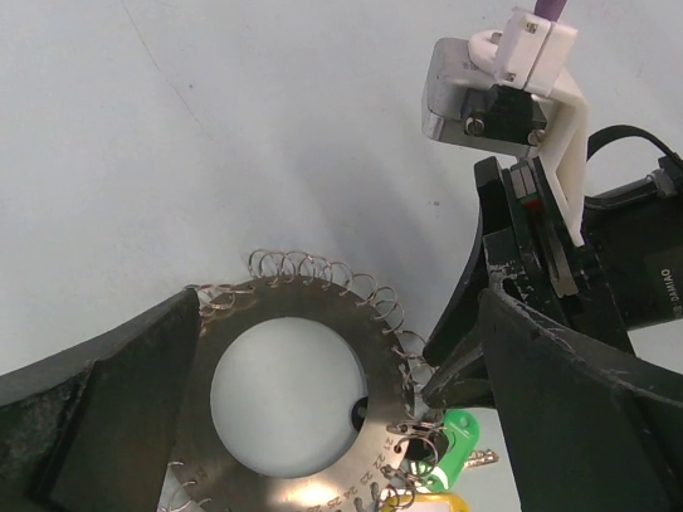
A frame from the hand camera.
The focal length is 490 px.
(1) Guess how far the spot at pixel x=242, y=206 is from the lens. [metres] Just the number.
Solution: 0.323
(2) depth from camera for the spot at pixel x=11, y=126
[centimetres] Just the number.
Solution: 31.6
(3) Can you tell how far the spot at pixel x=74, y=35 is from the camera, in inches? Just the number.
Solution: 14.0
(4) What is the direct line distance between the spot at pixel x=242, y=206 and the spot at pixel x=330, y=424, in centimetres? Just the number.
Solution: 14.7
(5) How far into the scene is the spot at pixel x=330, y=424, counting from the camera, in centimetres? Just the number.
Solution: 27.7
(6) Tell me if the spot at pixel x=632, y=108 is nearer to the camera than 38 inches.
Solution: yes
